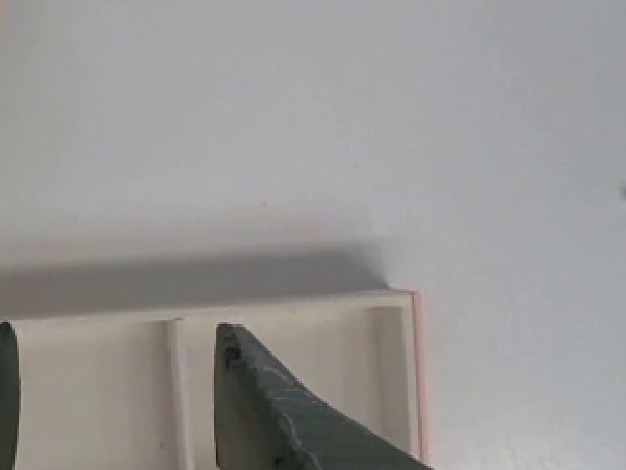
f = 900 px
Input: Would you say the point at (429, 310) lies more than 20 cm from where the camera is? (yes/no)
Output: Yes.
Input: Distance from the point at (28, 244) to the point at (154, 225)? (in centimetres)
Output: 4.8
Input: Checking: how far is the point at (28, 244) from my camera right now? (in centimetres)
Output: 32.0
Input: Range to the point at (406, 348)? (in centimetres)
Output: 33.0
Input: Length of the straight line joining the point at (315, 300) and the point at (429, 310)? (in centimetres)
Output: 5.7
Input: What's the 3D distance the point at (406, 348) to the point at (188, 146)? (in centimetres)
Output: 10.8
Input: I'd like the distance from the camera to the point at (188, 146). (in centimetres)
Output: 33.7
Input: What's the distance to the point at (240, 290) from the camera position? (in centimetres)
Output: 34.2
